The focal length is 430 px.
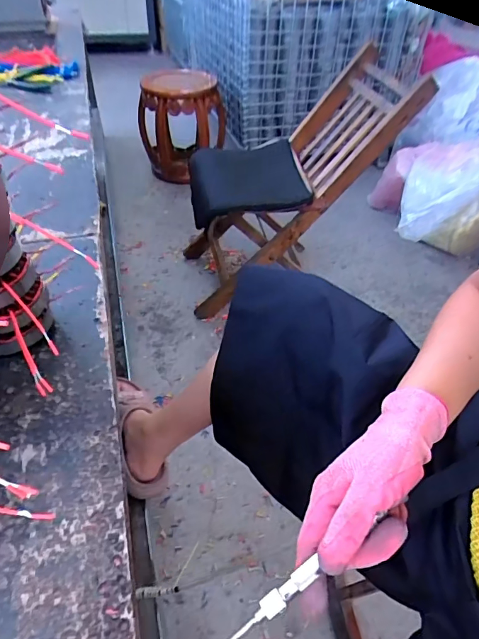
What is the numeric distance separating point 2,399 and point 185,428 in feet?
1.127

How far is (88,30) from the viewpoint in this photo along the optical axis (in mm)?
2197

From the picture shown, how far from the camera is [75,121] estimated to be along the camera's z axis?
937 mm

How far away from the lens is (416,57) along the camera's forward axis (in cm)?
170.5

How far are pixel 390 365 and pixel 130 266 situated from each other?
110.8 cm

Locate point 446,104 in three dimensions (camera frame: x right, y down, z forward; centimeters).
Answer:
(86.9, -90.5, 179.9)

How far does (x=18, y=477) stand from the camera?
36.0 cm

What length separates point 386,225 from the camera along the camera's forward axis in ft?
5.346

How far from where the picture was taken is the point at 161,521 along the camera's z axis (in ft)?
2.836

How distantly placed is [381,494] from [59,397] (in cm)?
30.6

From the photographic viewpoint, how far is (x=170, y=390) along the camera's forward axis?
1.092 metres

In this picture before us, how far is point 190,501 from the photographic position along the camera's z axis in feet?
2.955

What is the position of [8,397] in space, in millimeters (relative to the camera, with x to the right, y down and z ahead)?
(-226, 76, 420)

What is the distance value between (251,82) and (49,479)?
156.3 cm

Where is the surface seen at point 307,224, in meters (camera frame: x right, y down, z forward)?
(0.180, -0.250, 1.123)

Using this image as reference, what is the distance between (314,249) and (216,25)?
0.980m

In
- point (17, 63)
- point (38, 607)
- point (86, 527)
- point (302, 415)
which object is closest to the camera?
point (38, 607)

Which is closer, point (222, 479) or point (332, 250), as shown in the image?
point (222, 479)

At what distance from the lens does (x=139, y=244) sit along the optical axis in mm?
1521

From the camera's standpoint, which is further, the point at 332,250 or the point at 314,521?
the point at 332,250

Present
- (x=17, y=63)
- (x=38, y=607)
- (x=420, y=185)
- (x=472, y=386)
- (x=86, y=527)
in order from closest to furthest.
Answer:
1. (x=38, y=607)
2. (x=86, y=527)
3. (x=472, y=386)
4. (x=17, y=63)
5. (x=420, y=185)

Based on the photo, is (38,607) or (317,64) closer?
(38,607)

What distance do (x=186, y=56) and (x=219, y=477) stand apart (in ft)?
7.211
